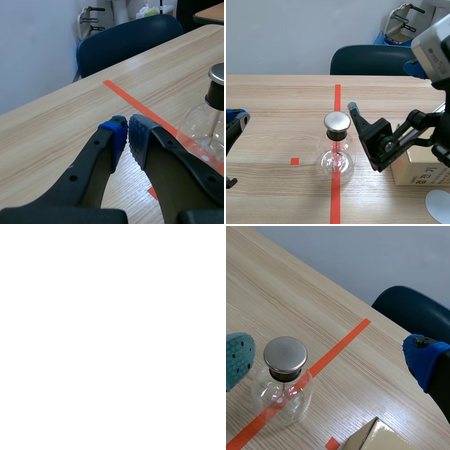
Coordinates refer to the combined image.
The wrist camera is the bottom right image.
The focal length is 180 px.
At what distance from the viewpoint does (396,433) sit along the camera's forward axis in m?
0.232

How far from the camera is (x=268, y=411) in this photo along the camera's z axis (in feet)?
0.894

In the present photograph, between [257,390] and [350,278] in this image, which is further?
[350,278]

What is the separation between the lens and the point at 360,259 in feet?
3.369

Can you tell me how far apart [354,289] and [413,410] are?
926 millimetres

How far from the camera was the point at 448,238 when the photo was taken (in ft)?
3.476

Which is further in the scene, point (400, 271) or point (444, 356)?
point (400, 271)

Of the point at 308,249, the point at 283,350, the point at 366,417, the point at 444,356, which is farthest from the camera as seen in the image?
the point at 308,249

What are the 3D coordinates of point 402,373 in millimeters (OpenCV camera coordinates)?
(155, 86, 435)

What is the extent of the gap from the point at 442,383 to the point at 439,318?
0.551 metres

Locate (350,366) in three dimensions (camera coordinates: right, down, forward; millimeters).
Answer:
(29, 65, 412)

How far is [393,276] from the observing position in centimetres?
116.1

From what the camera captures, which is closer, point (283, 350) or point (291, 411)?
point (283, 350)

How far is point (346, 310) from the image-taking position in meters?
0.535

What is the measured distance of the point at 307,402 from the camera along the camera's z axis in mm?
318

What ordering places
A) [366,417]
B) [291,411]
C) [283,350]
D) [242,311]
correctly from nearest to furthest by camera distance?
[283,350], [291,411], [366,417], [242,311]

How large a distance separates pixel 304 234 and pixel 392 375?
0.777m

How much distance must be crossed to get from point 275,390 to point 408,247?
1106mm

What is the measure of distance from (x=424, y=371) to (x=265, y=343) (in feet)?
1.199

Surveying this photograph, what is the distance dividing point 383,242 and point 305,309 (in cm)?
73.7

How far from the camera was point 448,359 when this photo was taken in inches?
3.01

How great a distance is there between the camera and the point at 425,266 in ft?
3.795

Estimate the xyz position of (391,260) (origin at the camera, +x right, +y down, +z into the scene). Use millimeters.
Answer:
(322, -465, 1069)
